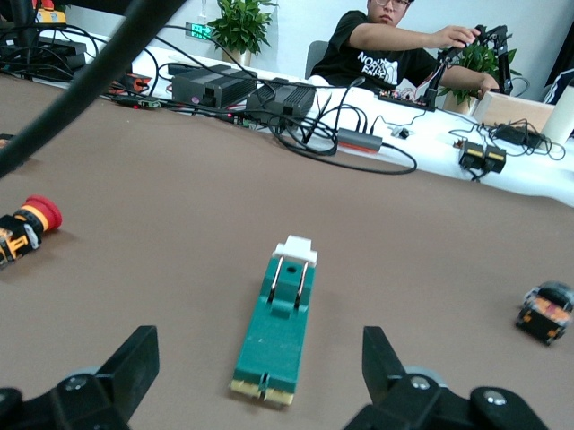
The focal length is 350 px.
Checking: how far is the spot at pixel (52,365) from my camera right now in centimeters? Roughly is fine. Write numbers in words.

Twenty-four centimetres

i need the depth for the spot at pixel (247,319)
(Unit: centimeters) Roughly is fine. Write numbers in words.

Thirty centimetres

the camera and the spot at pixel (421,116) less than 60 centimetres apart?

No

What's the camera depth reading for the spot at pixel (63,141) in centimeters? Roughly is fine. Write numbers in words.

Fifty-three centimetres

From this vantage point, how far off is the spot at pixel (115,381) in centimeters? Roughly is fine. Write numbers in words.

Eleven centimetres

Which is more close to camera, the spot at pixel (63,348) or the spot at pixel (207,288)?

The spot at pixel (63,348)

